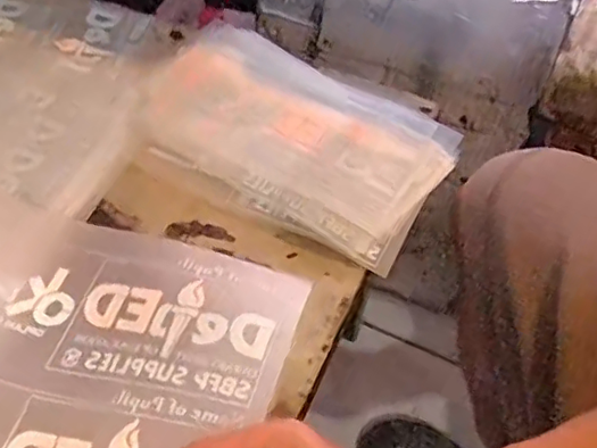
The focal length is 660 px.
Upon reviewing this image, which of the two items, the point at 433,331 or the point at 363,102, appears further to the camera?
the point at 433,331

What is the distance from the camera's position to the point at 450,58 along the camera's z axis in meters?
0.67

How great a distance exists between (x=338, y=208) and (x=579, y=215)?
0.560 ft

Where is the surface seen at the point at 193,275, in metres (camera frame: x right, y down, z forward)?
(-0.070, 0.034, 0.441)

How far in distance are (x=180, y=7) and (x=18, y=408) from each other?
2.885ft

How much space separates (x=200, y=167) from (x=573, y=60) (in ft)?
1.18

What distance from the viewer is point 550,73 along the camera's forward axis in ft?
2.08

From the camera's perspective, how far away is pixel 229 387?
380 millimetres

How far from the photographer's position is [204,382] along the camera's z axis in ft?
1.25

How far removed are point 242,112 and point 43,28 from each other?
239mm

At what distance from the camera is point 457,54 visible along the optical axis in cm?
65.9

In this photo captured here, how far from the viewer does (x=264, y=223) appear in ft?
1.66

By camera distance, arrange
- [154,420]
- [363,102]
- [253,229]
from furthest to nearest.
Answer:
[363,102] → [253,229] → [154,420]

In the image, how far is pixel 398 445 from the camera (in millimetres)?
760

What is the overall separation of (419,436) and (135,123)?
1.566 ft

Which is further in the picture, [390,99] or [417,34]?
[417,34]

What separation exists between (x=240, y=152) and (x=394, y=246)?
148 mm

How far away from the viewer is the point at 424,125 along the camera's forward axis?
571mm

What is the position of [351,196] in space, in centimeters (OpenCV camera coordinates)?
(4.1, -2.2, 51.0)

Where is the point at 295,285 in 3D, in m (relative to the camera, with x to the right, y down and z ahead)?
(-0.002, 0.041, 0.442)

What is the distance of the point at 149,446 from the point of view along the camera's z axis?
1.170 feet

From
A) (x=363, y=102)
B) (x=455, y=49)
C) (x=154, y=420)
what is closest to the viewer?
(x=154, y=420)

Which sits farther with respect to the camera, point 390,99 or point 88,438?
point 390,99
